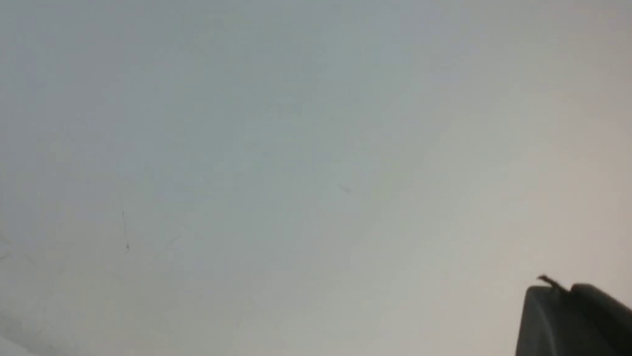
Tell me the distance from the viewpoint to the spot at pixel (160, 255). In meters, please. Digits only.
0.803

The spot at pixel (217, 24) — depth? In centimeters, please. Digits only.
73.4

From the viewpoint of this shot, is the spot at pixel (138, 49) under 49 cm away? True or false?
False.

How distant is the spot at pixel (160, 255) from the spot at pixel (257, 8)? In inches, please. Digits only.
14.5

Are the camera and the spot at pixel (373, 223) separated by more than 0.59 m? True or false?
True.

